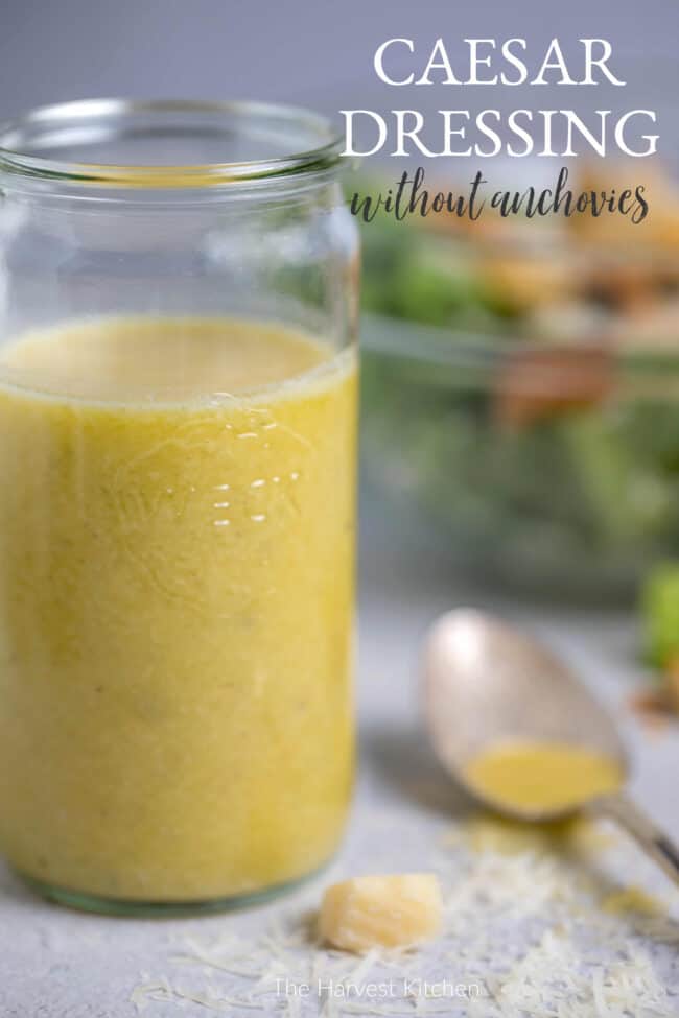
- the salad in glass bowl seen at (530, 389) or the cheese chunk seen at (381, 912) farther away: The salad in glass bowl
